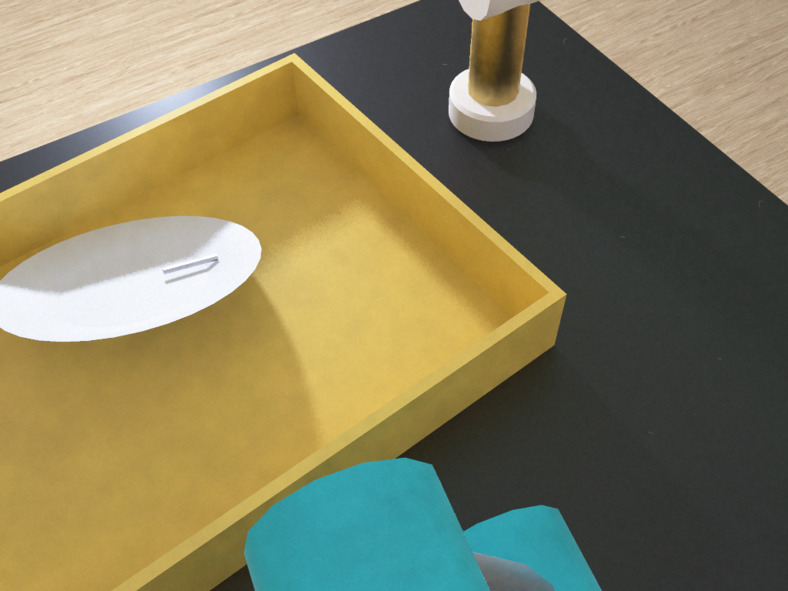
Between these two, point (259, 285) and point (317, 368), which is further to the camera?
point (259, 285)

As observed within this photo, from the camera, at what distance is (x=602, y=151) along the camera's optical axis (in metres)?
0.924

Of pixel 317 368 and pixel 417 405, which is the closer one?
pixel 417 405

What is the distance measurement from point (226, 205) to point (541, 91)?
0.376 meters

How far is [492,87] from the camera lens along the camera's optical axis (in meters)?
0.897

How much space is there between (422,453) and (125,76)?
1.668 metres

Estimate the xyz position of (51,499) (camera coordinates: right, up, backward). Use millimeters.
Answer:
(-271, -162, -692)

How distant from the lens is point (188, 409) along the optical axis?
740 mm

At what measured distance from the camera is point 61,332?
2.298ft

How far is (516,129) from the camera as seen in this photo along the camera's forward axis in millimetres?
925

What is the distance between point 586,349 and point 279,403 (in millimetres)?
273

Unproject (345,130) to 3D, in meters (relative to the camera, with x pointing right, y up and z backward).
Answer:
(-0.048, 0.166, -0.880)

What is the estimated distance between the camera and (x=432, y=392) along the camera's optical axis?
0.673 m

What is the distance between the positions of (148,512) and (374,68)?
56.5 centimetres

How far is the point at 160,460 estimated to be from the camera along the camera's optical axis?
71.2 centimetres

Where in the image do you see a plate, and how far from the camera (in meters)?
(125, 278), 0.794 meters

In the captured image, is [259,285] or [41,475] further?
[259,285]

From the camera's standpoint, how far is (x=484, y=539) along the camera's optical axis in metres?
0.488
